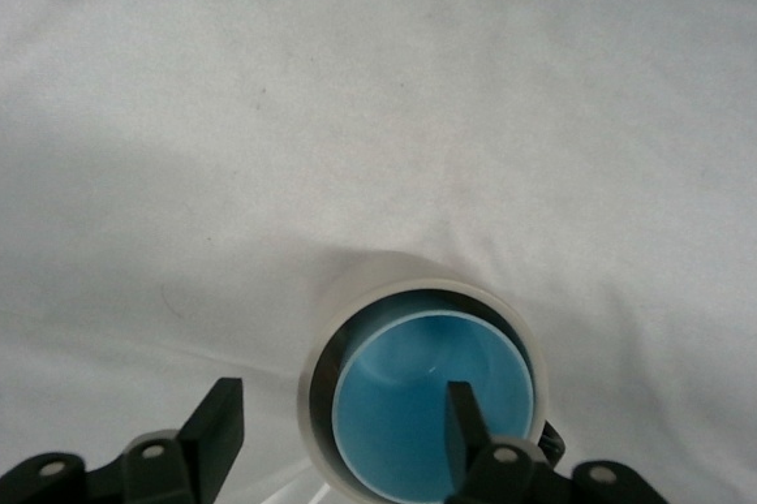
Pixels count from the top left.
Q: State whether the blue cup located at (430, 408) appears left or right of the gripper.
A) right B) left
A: A
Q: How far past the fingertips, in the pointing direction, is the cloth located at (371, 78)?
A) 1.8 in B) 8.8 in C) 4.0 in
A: C
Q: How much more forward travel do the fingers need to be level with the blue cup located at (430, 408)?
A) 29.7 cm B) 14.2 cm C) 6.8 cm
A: C
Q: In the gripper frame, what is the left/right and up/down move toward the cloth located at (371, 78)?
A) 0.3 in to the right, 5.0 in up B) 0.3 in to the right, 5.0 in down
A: A
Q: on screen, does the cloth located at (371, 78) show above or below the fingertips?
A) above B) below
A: A
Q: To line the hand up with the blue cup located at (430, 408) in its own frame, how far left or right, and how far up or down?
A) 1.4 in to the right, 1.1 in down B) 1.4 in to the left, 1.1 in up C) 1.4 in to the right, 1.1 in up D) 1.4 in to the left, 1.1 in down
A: A
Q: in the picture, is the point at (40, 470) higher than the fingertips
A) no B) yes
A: A
